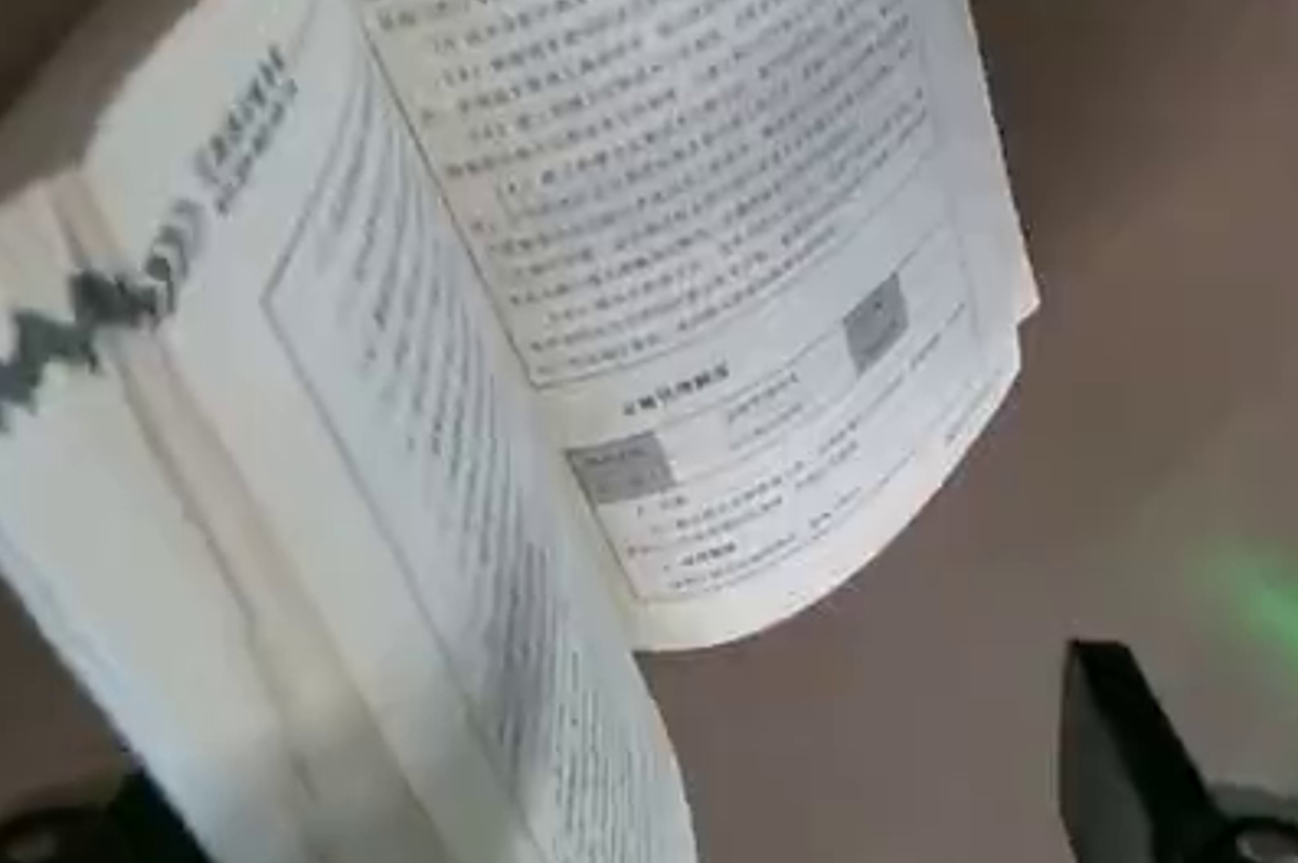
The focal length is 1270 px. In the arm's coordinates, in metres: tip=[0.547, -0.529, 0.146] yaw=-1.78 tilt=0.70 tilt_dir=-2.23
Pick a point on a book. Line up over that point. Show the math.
Book: at (407, 423)
Going straight down, the gripper lands at: (482, 439)
Offset right in the image ~ -0.018 m
Offset up in the image ~ 0.020 m
Image right, in the arm's axes = (cos(yaw), sin(yaw)) = (cos(-1.78), sin(-1.78)) = (-0.208, -0.978)
Image up, in the arm's axes = (-sin(yaw), cos(yaw)) = (0.978, -0.208)
Move = offset right * image right + offset up * image up = -0.018 * (-0.208, -0.978) + 0.020 * (0.978, -0.208) = (0.023, 0.013) m
Goal = tip + move = (0.547, -0.529) + (0.023, 0.013) = (0.570, -0.516) m
Length of the move = sqrt(0.023**2 + 0.013**2) = 0.026 m
Already lined up (within 0.02 m)? 0.026 >= 0.02, so no
